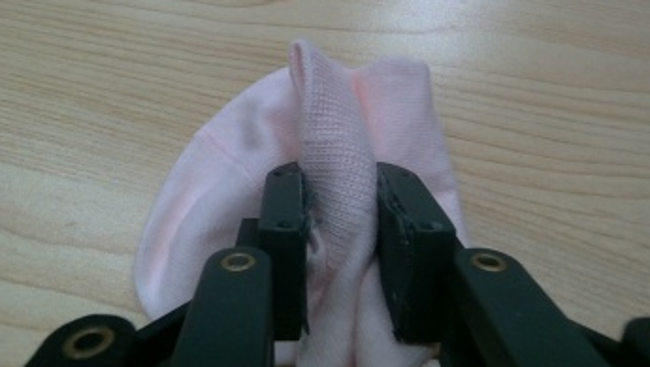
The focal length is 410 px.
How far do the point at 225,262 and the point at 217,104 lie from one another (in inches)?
3.03

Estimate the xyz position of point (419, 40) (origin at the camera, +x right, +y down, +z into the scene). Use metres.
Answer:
(0.034, -0.053, 0.151)

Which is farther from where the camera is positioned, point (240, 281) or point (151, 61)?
point (151, 61)

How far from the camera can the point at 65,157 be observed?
4.68 inches

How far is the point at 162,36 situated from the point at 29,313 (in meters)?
0.097

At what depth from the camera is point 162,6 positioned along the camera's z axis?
15.0cm

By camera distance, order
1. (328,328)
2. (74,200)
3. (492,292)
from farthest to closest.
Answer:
(74,200) → (328,328) → (492,292)

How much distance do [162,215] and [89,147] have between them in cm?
4.5

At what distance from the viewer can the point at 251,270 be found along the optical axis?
6.6 cm

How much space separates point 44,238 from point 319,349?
0.081 meters

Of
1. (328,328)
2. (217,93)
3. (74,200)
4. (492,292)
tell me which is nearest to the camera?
(492,292)

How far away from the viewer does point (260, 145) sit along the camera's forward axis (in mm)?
101

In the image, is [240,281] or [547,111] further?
[547,111]

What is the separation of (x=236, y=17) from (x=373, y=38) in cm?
5.2

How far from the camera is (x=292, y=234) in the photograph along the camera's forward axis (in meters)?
0.071

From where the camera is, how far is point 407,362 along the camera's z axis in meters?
0.081

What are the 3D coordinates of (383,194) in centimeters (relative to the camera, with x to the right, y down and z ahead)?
(1.2, 0.2, 8.8)

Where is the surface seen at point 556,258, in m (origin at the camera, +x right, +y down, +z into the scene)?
(0.064, 0.021, 0.116)

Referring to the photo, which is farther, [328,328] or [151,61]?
[151,61]

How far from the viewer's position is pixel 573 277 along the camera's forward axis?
0.372 feet

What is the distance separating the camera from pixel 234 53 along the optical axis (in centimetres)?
14.2

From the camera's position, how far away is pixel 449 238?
73 mm

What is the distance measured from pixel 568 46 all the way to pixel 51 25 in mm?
190
